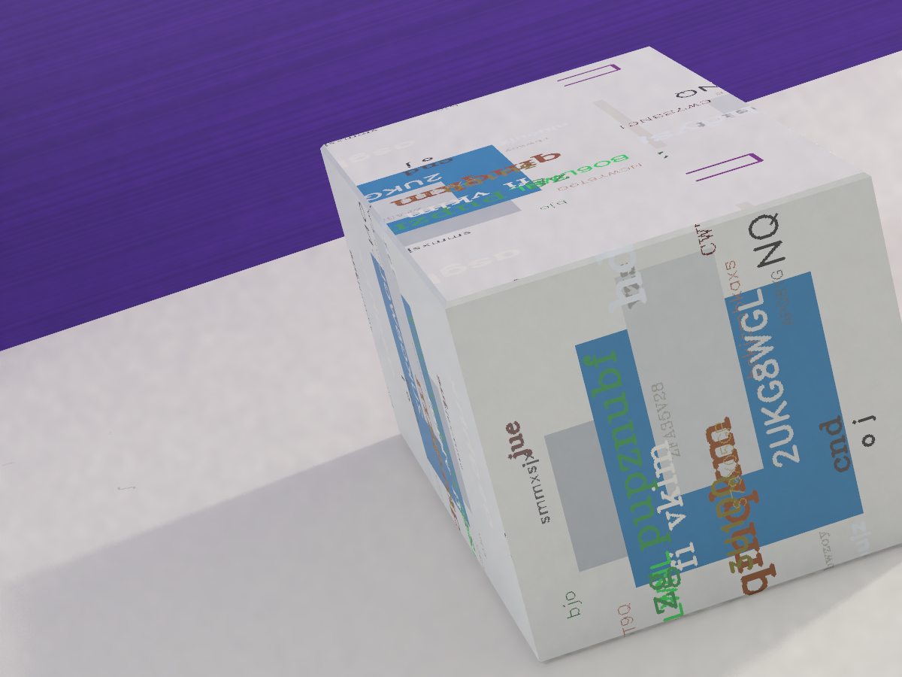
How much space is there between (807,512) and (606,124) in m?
0.09

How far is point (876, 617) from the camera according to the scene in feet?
1.33

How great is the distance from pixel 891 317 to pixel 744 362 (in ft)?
0.08

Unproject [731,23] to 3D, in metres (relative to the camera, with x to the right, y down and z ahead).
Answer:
(0.094, -0.105, 0.855)

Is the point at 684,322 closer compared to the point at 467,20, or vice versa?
the point at 684,322

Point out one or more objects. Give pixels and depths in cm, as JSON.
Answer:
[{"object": "box", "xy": [631, 341], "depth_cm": 40.6}]

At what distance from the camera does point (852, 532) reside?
16.66 inches

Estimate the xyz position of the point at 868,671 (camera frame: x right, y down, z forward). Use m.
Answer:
(0.063, 0.050, 0.389)

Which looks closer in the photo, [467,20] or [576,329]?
[576,329]

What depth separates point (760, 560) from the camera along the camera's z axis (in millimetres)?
421

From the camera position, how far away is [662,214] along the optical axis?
0.41m

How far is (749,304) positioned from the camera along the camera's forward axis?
0.41 m

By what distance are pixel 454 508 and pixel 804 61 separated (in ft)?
1.40

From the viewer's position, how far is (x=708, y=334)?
1.340ft

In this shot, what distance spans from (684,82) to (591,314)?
9.9cm

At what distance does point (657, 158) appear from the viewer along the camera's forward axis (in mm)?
445

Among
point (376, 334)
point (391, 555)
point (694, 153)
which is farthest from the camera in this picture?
point (376, 334)

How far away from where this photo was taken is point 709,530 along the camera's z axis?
41.8cm
